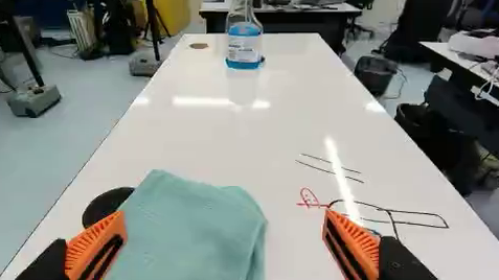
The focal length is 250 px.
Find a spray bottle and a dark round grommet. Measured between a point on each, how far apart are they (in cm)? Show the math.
Spray bottle: at (243, 33), depth ≈ 70.8 cm
Dark round grommet: at (104, 206), depth ≈ 32.8 cm
Offset across the image ≈ 47.7 cm
Depth offset = 70.8 − 32.8 = 38.0 cm
Total distance = √(offset across the image² + depth offset²) = √(47.7² + 38.0²) = 61.0 cm
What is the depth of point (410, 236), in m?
0.312
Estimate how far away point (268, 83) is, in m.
0.694
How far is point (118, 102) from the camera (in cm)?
228.9
